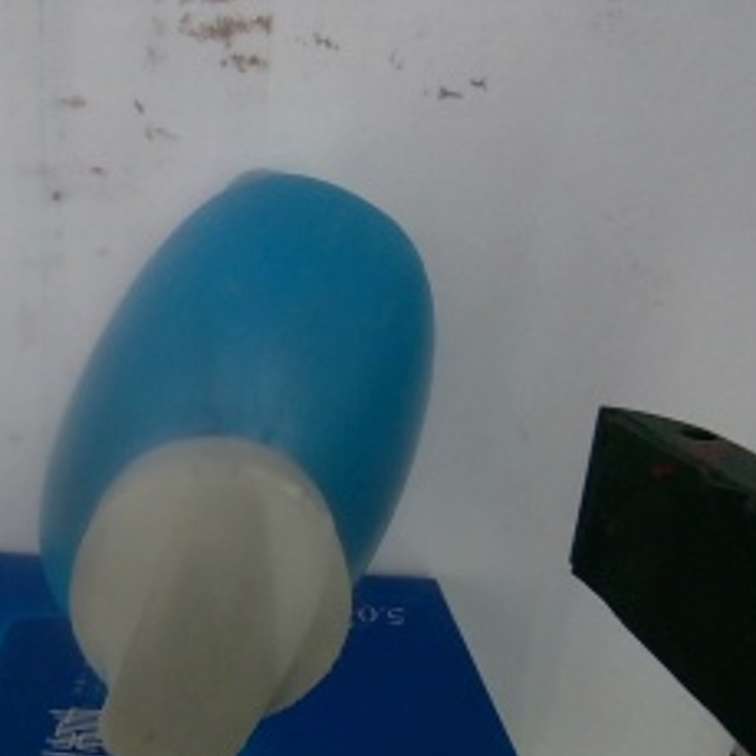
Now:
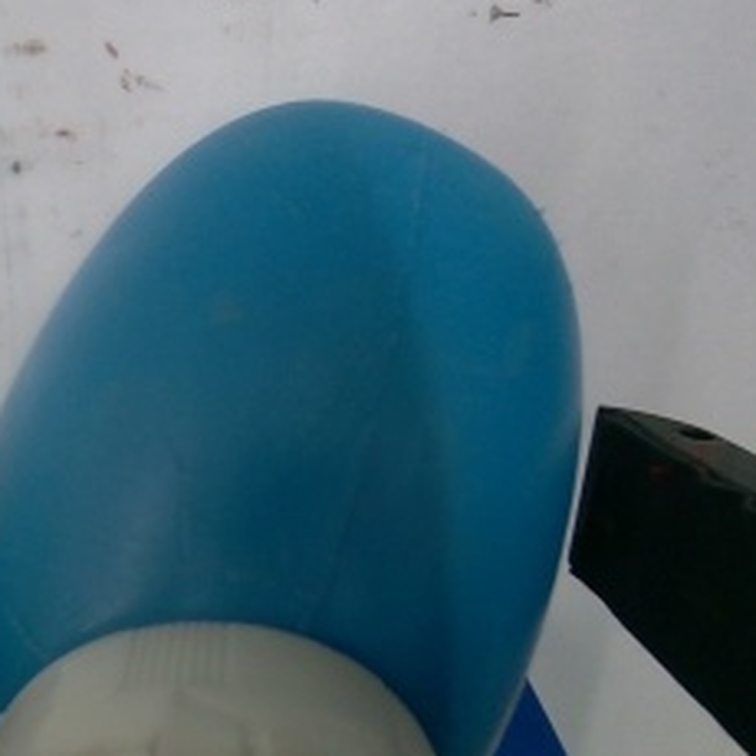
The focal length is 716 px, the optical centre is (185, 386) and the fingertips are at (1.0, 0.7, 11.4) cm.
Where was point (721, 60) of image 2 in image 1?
[619, 137]
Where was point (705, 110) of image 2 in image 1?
[607, 175]
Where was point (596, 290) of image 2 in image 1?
[519, 314]
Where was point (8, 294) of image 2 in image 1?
[42, 299]
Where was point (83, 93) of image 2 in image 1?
[115, 140]
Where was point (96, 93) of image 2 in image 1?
[126, 140]
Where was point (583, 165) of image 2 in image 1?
[513, 215]
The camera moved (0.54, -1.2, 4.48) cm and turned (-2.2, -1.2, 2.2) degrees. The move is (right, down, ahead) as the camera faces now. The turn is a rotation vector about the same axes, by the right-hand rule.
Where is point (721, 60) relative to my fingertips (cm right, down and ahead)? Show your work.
Match in image 1: (619, 137)
Lens distortion: small
With the camera's turn undone = (619, 137) rotated by (2.2, 1.2, -2.2) degrees = (636, 85)
Shift in x = 636 - 721 = -85 px
Pixels from centre = 636 - 185 = 451 px
Depth = (focal length * move right - pixels from centre * move ahead) / shift = (716 * 0.54 - 451 * 4.48) / (-85) = (386.64 - 2020.48) / (-85) = -1633.84 / (-85) = 19.2 cm
Right of the camera = (x - centre x) * depth / focal length = (721 - 185) * 19.2 / 716 = 14.4 cm
Down from the camera = (y - centre y) * depth / focal length = (60 - 386) * 19.2 / 716 = -8.7 cm
Offset = (right, down, depth) - fingertips = (14.4, -8.7, 19.2) - (1.0, 0.7, 11.4) = (13.4, -9.4, 7.8) cm
Between the fingers? no
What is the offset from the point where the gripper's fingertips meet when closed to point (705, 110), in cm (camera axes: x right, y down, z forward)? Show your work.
Match in image 1: (607, 175)
Lens distortion: small
With the camera's turn undone = (607, 175) rotated by (2.2, 1.2, -2.2) degrees = (624, 125)
Shift in x = 624 - 705 = -81 px
Pixels from centre = 624 - 185 = 439 px
Depth = (focal length * move right - pixels from centre * move ahead) / shift = (716 * 0.54 - 439 * 4.48) / (-81) = (386.64 - 1966.72) / (-81) = -1580.08 / (-81) = 19.5 cm
Right of the camera ~ 14.3 cm
Down from the camera ~ -7.6 cm
Offset = (right, down, depth) - fingertips = (14.3, -7.6, 19.5) - (1.0, 0.7, 11.4) = (13.3, -8.3, 8.1) cm
Between the fingers? no
